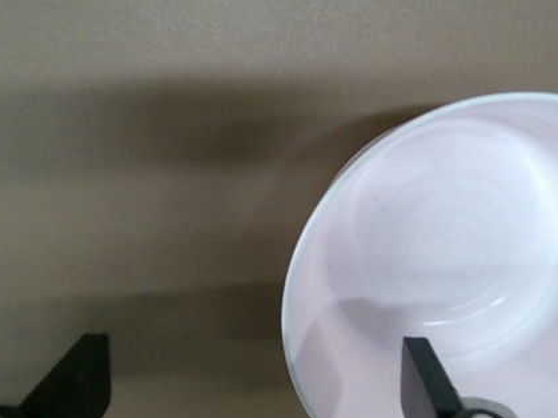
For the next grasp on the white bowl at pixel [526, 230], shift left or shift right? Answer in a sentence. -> The white bowl at pixel [526, 230] lies to the gripper's right.
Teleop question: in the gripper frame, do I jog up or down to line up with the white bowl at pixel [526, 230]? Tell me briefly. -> It's up in the gripper's frame.
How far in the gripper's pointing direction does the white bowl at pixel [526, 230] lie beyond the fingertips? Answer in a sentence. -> Measured along the approach axis, the fingertips are short of the white bowl at pixel [526, 230] by 1.7 centimeters.
